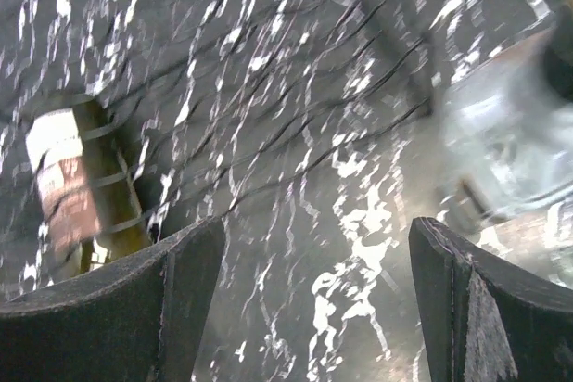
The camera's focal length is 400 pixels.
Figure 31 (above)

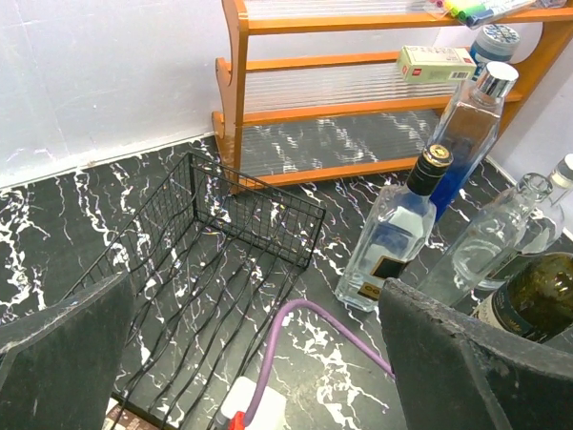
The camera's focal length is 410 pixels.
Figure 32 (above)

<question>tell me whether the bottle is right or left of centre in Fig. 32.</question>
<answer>right</answer>
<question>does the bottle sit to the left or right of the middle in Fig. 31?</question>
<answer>left</answer>
